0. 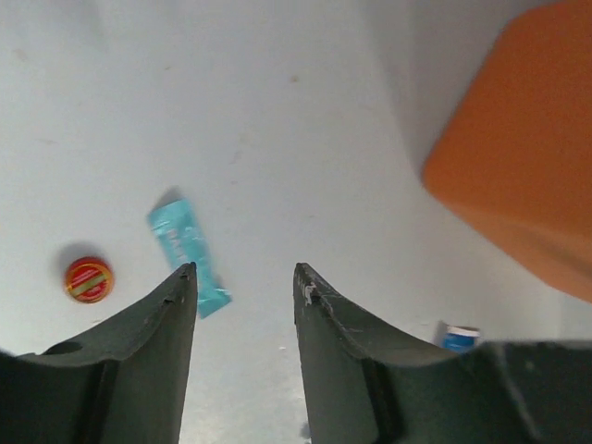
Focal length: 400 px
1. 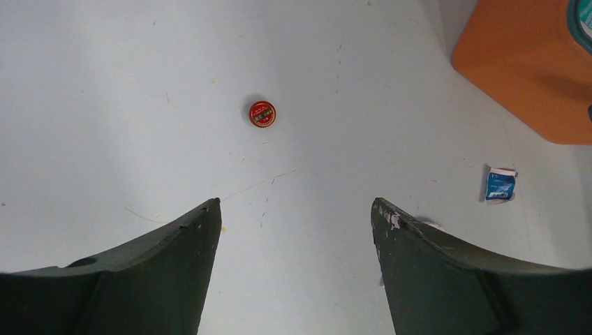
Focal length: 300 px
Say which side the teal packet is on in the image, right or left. right
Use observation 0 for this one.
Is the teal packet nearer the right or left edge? left
